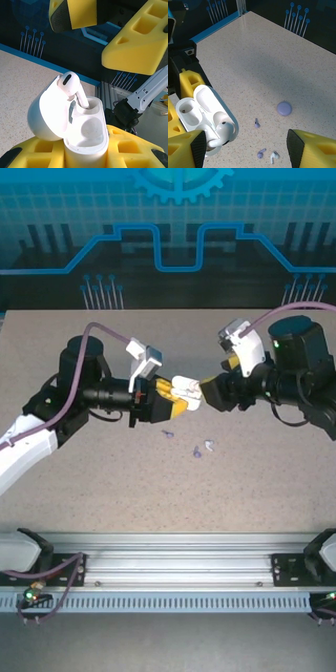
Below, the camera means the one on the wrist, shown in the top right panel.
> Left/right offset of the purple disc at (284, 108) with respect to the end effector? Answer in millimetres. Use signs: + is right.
+131
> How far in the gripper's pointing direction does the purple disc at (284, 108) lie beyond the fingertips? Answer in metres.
0.31
